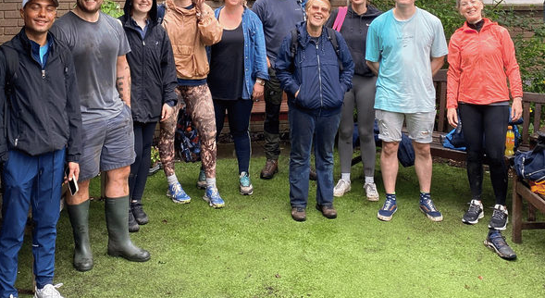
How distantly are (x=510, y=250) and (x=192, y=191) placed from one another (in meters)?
2.85

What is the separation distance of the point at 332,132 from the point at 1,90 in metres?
2.81

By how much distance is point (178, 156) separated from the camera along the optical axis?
759 cm

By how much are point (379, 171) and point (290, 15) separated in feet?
6.19

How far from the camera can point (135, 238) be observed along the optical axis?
17.8 ft

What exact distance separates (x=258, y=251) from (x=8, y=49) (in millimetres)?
2372

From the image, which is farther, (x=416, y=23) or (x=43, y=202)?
(x=416, y=23)

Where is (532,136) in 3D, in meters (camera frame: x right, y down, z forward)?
(2.34, -0.12, 6.36)

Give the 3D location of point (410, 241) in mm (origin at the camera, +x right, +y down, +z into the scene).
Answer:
(1071, 713, 5516)

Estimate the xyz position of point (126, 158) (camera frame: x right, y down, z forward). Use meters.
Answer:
(-1.01, 0.07, 4.81)

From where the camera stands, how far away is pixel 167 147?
5913 millimetres

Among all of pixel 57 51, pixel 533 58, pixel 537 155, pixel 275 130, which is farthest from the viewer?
pixel 533 58

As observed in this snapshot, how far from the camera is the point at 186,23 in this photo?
18.9 ft

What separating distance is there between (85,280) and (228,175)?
2563mm

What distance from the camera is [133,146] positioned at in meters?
4.90

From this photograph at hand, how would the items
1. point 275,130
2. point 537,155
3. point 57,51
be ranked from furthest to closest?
point 275,130 > point 537,155 > point 57,51

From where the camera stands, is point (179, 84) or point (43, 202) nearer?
point (43, 202)

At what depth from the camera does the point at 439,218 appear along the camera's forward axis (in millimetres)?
5899

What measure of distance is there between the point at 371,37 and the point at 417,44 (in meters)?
0.42

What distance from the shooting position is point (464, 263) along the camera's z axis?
16.8 feet

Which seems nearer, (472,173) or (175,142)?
(472,173)

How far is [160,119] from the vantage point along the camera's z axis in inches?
216

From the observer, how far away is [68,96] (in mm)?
4141
